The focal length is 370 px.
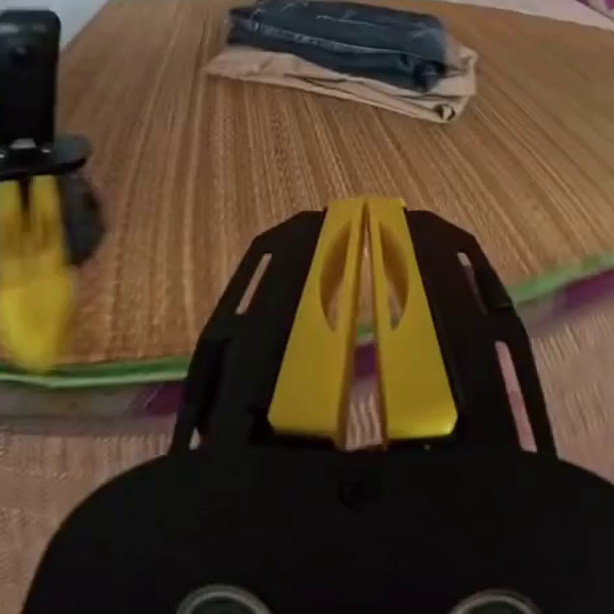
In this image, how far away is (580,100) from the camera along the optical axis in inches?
27.00

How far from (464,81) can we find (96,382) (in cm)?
76.9

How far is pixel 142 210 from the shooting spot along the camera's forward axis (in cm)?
46.3

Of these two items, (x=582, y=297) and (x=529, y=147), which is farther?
(x=529, y=147)

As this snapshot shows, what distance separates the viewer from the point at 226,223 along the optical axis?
0.453m

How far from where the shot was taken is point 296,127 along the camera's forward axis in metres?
0.557

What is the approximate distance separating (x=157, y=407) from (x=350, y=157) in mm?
414

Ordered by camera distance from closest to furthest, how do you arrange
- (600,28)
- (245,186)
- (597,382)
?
(597,382) → (245,186) → (600,28)

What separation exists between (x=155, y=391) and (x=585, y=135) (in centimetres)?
87.3

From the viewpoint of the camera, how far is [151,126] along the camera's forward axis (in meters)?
0.555

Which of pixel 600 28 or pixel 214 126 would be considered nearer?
pixel 214 126

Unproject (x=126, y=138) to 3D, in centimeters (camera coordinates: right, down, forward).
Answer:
(-30.1, -24.8, 53.8)

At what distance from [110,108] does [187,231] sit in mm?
364

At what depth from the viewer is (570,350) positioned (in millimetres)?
368

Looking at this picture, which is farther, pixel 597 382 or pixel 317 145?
pixel 317 145

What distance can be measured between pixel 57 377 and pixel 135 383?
87 mm

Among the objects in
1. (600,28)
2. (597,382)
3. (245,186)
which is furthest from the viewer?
(600,28)

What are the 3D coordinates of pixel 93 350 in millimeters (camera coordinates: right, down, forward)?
(-217, 54, 365)

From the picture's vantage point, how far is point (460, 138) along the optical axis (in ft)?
1.838

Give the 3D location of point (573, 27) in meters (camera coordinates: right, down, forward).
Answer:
(1.200, -1.213, 1.093)

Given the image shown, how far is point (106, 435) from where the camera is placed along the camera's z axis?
1.099ft

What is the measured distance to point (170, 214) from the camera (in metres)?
0.461

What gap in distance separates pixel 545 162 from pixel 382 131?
30.2 centimetres
